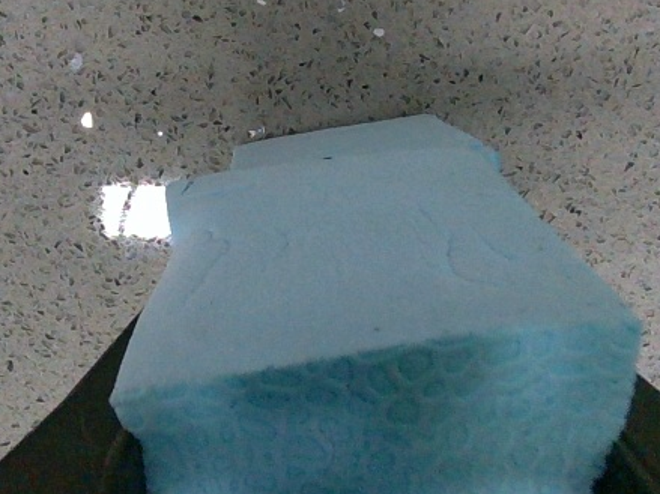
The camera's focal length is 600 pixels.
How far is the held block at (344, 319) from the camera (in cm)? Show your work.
Actual span ~ 5.2 cm
Edge pixels: (140, 319), (636, 319)
Apparent span = 636 - 140 = 496 px
Depth = focal length * actual span / apparent span = 600 * 5.2 / 496 = 6.3 cm
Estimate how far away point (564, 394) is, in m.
0.061
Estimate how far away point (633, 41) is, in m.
0.179
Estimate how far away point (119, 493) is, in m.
0.056
